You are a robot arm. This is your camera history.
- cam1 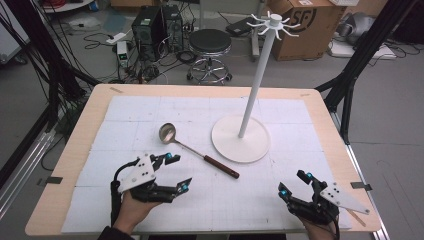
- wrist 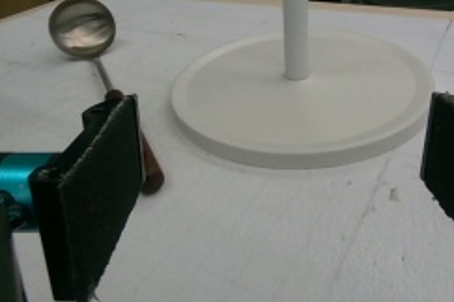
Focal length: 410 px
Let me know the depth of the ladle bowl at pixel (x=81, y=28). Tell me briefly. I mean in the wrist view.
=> Depth: 0.443 m.
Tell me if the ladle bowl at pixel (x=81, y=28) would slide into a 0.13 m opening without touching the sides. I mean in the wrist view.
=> Yes.
